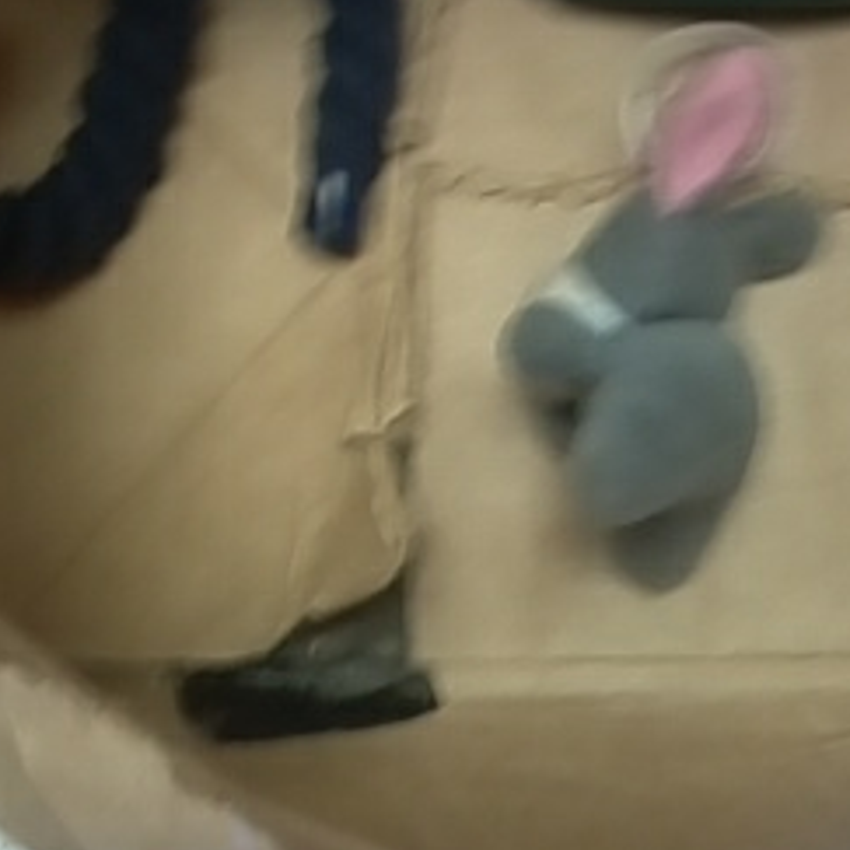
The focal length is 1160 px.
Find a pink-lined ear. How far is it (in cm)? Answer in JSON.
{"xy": [711, 117], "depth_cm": 18.0}
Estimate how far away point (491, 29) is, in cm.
22.1
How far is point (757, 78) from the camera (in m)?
0.176
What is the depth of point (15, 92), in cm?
22.7
